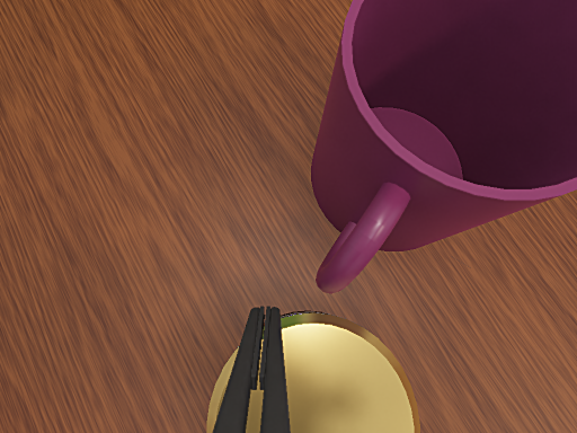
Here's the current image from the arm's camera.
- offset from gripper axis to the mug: right by 99 millimeters; up by 77 millimeters
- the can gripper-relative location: right by 27 millimeters; down by 22 millimeters; back by 14 millimeters
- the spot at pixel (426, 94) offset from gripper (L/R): right by 85 millimeters
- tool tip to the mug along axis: 71 millimeters
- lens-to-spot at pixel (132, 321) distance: 166 millimeters
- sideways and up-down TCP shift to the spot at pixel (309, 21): right by 23 millimeters; up by 133 millimeters
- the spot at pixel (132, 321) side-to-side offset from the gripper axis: left by 70 millimeters
